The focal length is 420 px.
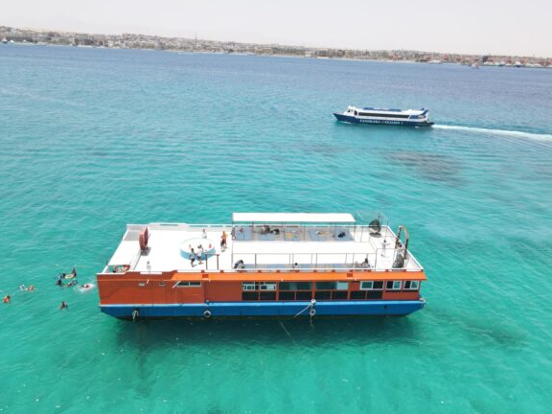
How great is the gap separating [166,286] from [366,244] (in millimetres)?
16038

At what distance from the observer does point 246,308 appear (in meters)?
30.7

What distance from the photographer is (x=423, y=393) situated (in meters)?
26.4

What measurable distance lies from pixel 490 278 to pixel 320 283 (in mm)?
18627

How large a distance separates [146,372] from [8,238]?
24.7 metres

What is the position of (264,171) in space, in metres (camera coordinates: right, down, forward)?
(-1.94, -5.87, 68.04)

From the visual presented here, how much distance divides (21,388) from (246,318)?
48.5 feet

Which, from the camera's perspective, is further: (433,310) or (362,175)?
(362,175)

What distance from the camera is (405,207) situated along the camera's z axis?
54.7 m

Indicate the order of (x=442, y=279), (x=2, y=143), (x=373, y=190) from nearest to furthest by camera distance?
1. (x=442, y=279)
2. (x=373, y=190)
3. (x=2, y=143)

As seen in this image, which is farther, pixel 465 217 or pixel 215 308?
pixel 465 217

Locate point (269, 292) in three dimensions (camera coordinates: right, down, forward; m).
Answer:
(-0.45, 6.32, 30.83)

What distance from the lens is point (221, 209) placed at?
169ft

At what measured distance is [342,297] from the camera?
31414mm

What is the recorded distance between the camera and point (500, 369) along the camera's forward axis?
28.4 m

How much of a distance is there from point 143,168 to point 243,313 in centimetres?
4123

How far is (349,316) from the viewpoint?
107 ft

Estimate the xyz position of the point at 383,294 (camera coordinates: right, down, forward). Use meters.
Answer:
(8.14, 6.61, 31.44)

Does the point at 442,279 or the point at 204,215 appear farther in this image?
the point at 204,215

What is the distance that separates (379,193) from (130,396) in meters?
44.2

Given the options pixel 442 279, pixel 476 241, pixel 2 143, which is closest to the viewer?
pixel 442 279

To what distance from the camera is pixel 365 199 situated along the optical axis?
5698 centimetres

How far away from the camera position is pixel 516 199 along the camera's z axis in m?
59.4
